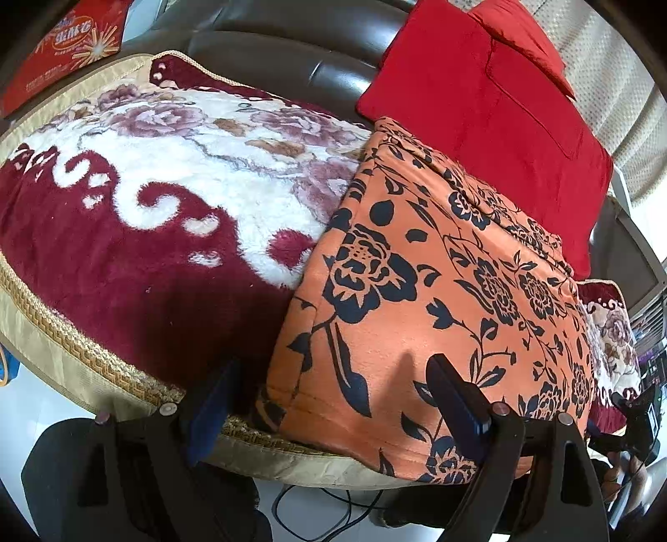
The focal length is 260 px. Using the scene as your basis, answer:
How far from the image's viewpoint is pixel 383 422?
113 millimetres

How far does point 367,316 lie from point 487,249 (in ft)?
0.620

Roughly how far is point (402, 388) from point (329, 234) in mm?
99

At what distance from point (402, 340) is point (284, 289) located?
0.069 meters

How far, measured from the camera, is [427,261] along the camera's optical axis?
0.535 feet

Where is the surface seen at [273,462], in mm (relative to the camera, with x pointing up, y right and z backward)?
(-115, -38, -135)

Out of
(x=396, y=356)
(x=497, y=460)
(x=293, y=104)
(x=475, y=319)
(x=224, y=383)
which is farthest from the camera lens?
(x=293, y=104)

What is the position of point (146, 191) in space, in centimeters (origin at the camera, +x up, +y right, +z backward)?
(6.4, -12.6, -13.1)

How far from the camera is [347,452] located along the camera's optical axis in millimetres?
95

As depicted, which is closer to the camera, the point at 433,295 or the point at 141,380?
the point at 141,380

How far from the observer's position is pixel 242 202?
15.8cm

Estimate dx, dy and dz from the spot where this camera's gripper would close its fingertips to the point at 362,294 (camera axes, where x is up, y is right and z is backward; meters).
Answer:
(0.030, 0.016, -0.007)

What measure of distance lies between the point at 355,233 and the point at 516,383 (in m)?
0.168

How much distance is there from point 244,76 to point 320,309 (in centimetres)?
54.4

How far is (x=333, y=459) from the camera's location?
146mm

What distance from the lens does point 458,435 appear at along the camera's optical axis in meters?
0.075

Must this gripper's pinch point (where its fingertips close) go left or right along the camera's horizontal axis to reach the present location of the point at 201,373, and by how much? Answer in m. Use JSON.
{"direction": "left", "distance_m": 0.064}

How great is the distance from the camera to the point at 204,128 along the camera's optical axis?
20.6 centimetres

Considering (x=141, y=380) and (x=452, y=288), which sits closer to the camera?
(x=141, y=380)

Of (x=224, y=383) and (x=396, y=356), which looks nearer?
(x=224, y=383)

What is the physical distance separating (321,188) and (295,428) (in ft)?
0.559

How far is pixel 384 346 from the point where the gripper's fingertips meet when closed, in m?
0.028

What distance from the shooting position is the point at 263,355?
12.1 cm

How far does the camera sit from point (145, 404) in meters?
0.101

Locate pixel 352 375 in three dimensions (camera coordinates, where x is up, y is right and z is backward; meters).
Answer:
(-0.042, 0.010, -0.115)

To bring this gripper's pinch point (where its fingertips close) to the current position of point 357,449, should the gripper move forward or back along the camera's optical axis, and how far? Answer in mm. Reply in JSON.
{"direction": "back", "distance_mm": 32}

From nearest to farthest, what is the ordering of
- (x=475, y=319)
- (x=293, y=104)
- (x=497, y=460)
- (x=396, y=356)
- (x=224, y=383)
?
(x=497, y=460), (x=224, y=383), (x=396, y=356), (x=475, y=319), (x=293, y=104)
